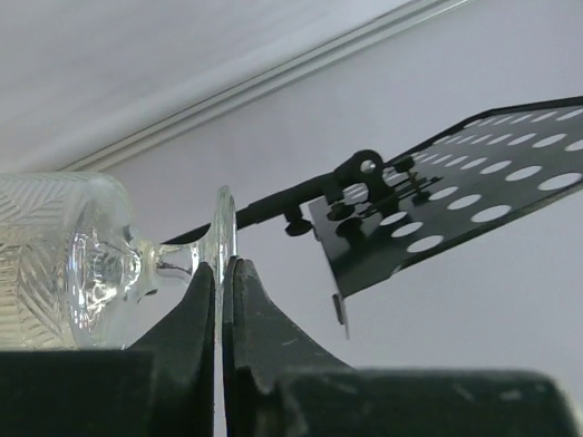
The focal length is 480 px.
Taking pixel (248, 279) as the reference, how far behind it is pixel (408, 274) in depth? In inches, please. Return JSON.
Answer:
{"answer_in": 25.5}
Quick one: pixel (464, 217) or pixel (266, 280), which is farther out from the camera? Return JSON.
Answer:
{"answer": "pixel (266, 280)"}
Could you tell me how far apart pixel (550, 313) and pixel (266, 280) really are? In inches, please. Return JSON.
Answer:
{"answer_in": 16.7}
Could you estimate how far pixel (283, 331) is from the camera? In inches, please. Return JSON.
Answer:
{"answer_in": 3.6}
